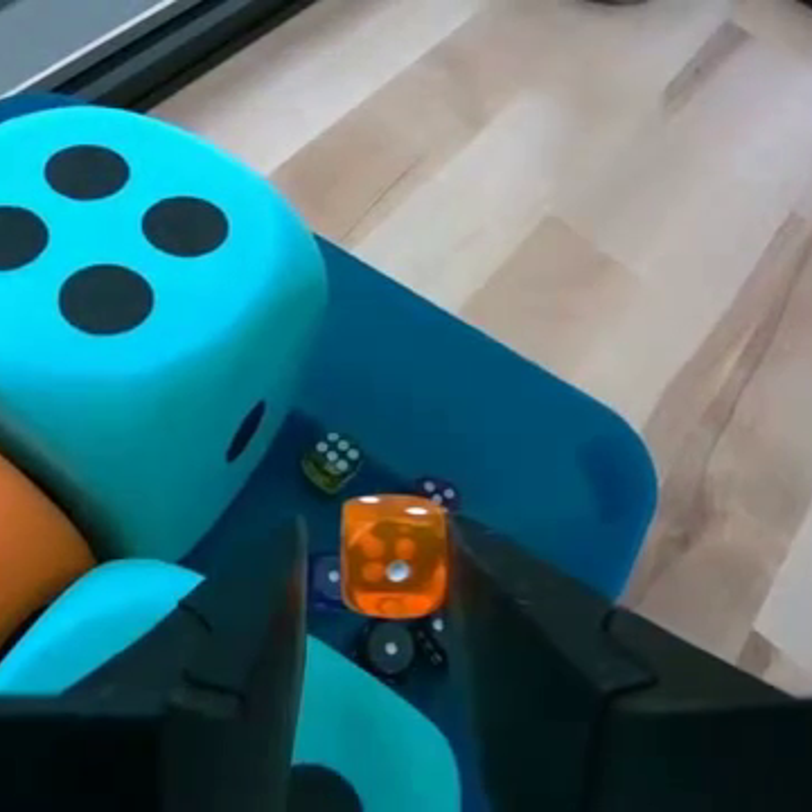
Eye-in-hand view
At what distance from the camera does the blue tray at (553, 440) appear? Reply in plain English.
Depth: 17.8 centimetres.
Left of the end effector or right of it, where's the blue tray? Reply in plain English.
I'm going with right.
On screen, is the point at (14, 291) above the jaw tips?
Yes.
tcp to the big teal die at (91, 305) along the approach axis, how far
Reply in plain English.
Estimated 3.8 centimetres.
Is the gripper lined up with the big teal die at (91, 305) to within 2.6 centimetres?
no
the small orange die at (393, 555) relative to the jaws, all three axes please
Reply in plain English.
Head 0.2 centimetres to the right, 0.1 centimetres down and 0.3 centimetres back.
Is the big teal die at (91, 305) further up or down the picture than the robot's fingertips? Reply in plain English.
In the picture, the big teal die at (91, 305) appears further up.
